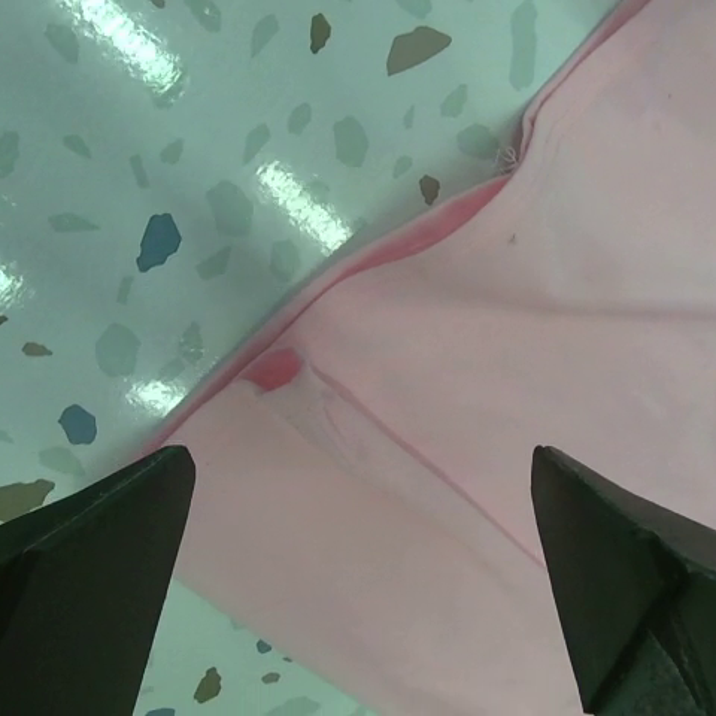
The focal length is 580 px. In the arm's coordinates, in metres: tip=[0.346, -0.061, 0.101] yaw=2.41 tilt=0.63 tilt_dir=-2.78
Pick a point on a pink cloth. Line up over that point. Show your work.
Pink cloth: at (628, 306)
Where the gripper would land: (294, 360)
Gap right in the picture ≈ 0.161 m
Gap up in the picture ≈ 0.013 m
Picture right, in the arm's axes = (cos(yaw), sin(yaw)) = (cos(2.41), sin(2.41)) = (-0.744, 0.668)
Picture up, in the arm's axes = (-sin(yaw), cos(yaw)) = (-0.668, -0.744)
Move = gap right * picture right + gap up * picture up = 0.161 * (-0.744, 0.668) + 0.013 * (-0.668, -0.744) = (-0.128, 0.098) m
Target = tip + move = (0.346, -0.061) + (-0.128, 0.098) = (0.218, 0.037) m
Distance to move = sqrt((-0.128)^2 + 0.098^2) = 0.161 m
Lined up to begin with (within 0.02 m)? 0.161 >= 0.02, so no
